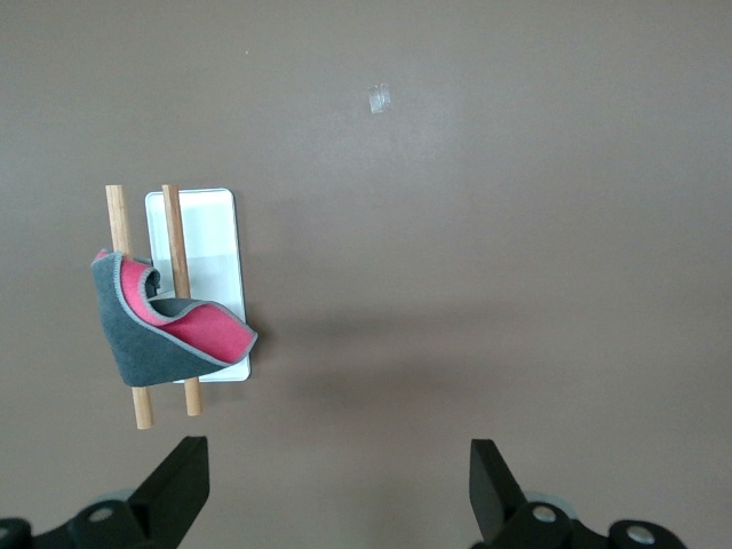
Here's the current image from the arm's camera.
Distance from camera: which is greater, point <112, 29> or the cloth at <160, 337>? Depth comparison of point <112, 29> and the cloth at <160, 337>: the farther is point <112, 29>.
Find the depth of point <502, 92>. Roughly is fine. The depth of point <502, 92> is 503 mm.
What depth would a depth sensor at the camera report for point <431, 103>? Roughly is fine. Point <431, 103> is at a depth of 508 mm.
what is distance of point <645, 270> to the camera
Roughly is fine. Point <645, 270> appears at a camera distance of 529 mm.
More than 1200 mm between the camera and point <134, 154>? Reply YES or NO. NO.
